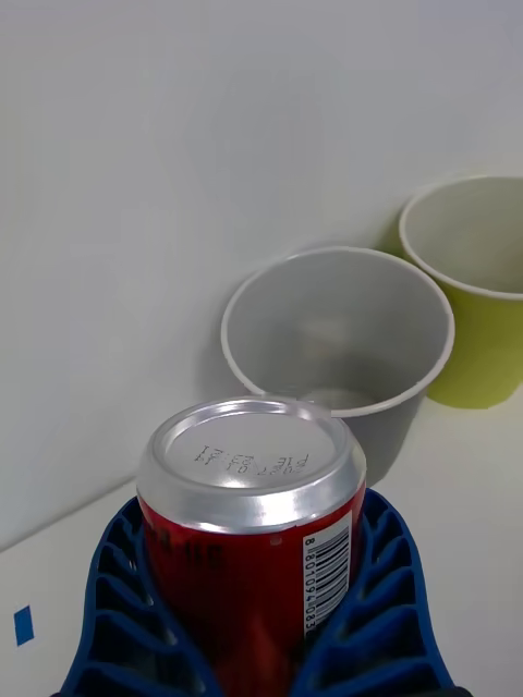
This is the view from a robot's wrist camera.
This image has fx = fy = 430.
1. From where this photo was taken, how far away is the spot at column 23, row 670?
About 44.9 cm
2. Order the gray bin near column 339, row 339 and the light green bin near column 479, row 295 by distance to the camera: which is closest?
The light green bin
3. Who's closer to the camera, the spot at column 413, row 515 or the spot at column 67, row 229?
The spot at column 67, row 229
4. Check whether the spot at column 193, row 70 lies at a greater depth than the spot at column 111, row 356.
No
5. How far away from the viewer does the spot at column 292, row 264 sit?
About 46.1 cm
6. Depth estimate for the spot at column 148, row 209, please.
About 35.5 cm
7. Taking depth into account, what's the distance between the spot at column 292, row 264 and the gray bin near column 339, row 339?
About 13.0 cm
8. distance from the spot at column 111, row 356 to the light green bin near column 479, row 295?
About 35.2 cm
